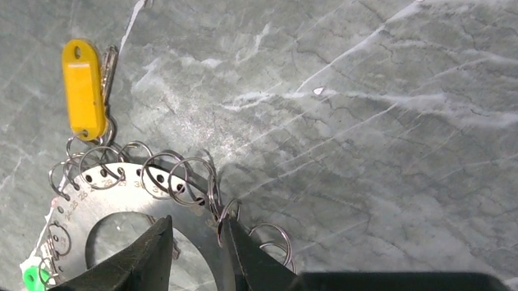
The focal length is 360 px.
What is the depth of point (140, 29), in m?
0.16
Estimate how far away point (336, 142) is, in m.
0.14
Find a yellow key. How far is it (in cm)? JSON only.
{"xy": [80, 59], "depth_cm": 17.0}
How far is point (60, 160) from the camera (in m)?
0.20
